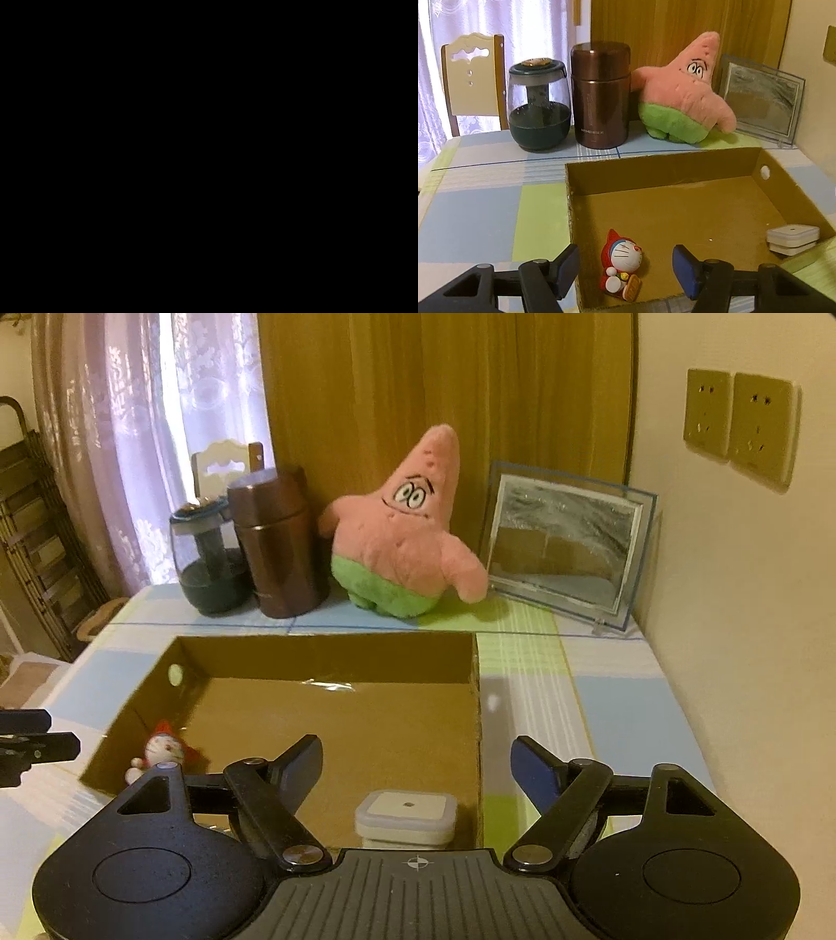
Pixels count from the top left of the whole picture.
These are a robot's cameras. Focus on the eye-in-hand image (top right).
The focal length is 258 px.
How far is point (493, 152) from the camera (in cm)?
46.1
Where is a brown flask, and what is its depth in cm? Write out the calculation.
Pixel: (600, 96)
Edges: (572, 95), (630, 94)
Span in the image = sqrt((630 - 572)^2 + (95 - 94)^2) = 58 px
Real span ≈ 10.6 cm
Depth = focal length * real span / span in the image = 258 * 10.6 / 58 = 47.2 cm
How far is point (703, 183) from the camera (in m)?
0.422
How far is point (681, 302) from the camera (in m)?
0.223
